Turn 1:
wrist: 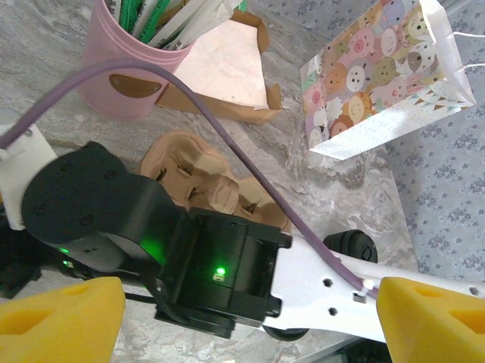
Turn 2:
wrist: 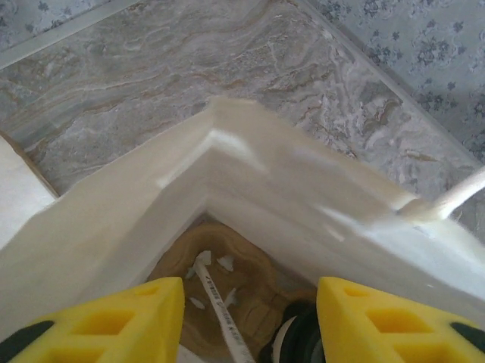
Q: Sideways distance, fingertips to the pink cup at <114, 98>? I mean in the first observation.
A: left: 6.6 inches
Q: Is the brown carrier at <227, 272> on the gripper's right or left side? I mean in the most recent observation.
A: left
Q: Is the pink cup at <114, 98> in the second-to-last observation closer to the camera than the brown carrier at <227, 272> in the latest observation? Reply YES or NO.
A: NO
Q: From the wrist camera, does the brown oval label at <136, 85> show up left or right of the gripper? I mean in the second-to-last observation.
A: left
